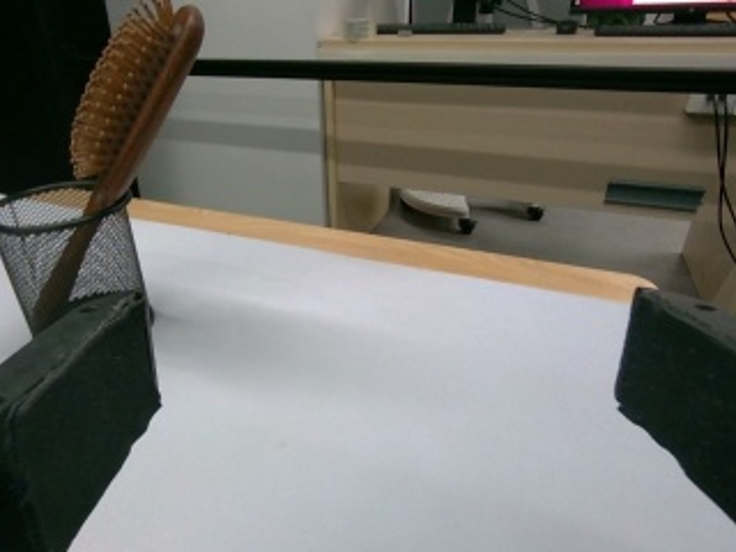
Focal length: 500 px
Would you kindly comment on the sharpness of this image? The image is rather soft and slightly blurry.
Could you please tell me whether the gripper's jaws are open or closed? Wide open
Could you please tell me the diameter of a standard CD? 12 centimetres
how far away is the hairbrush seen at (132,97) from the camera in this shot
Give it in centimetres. 27.7 cm
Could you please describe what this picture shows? A gripper's two dark jaws reach over a white-topped table with a wooden brush in a mesh holder on the left, and there is a desk in the background.
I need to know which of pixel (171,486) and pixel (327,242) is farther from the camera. pixel (327,242)
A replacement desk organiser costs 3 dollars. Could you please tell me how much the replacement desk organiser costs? 3 dollars
